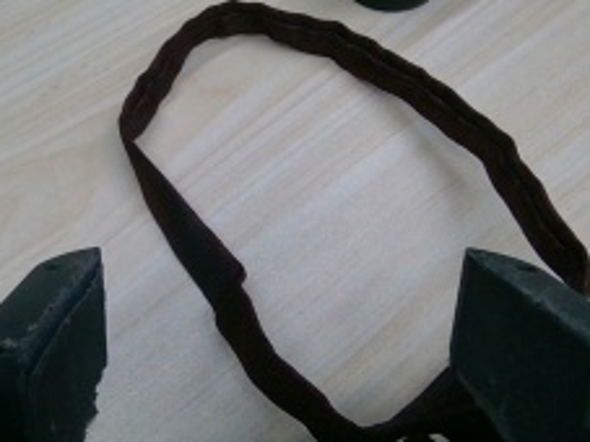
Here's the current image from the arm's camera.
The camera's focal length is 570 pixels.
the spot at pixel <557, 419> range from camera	7.8 cm.
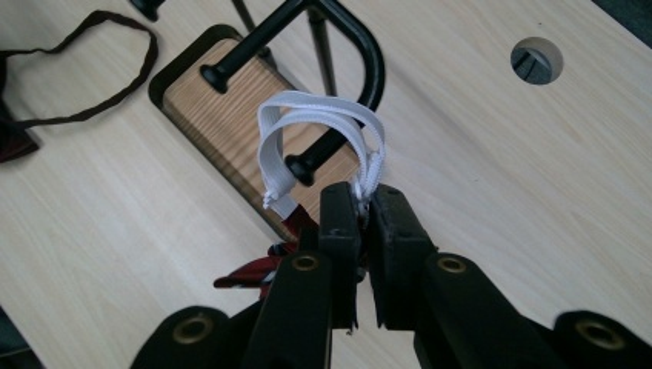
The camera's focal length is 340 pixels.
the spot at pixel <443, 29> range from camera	32.7 cm.
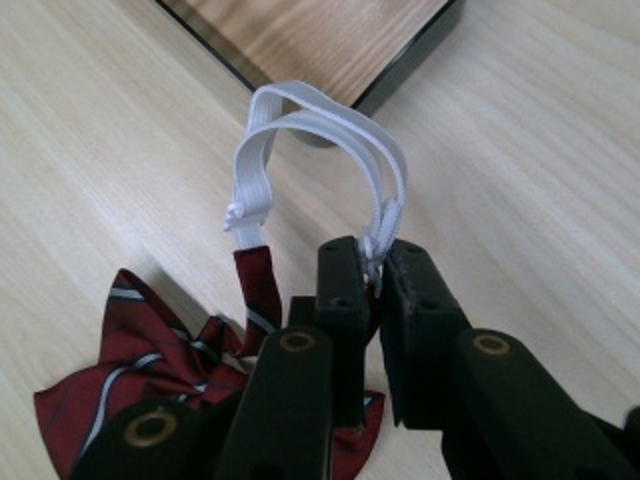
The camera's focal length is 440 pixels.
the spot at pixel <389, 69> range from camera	17.6 cm.
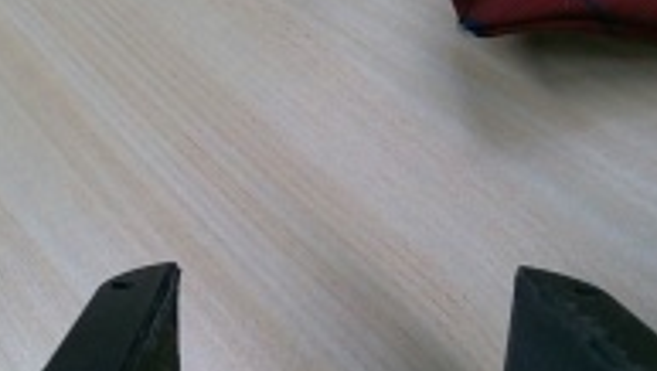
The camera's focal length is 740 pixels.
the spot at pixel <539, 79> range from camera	15.9 cm.
